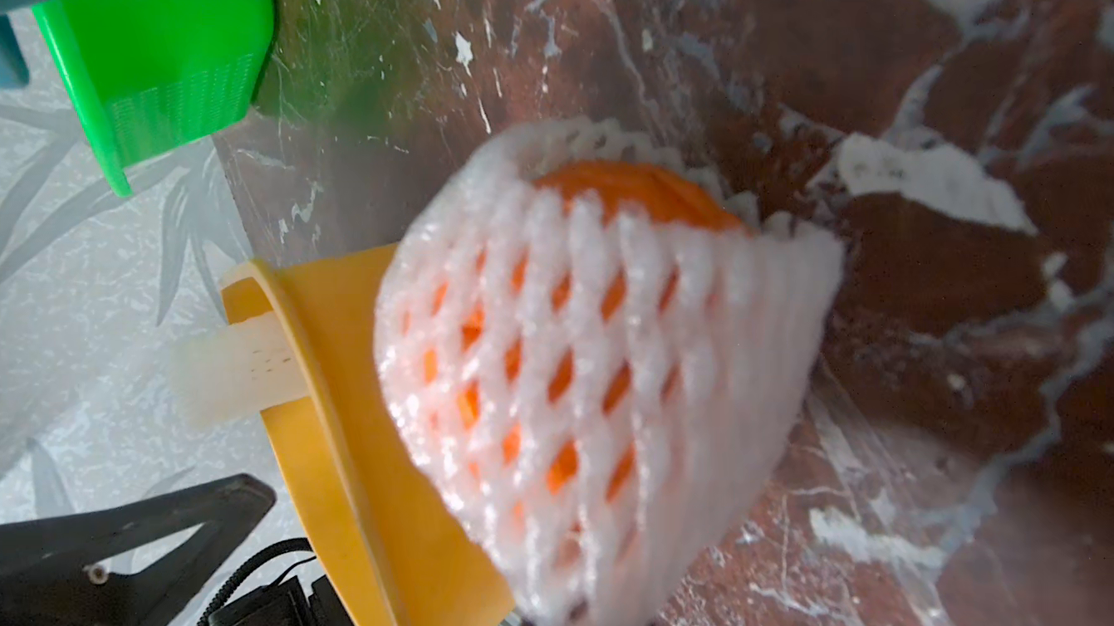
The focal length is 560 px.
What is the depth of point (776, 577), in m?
0.132
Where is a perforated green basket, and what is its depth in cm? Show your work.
Pixel: (160, 41)
Edge pixels: (73, 103), (271, 37)
Size in pixels = √((271 − 73)² + (103 − 37)²) = 209 px
Real size ≈ 9.8 cm
Depth = focal length × real size / size in pixels = 560 × 9.8 / 209 = 26.3 cm
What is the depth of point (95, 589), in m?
0.169
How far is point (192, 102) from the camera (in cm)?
32.2
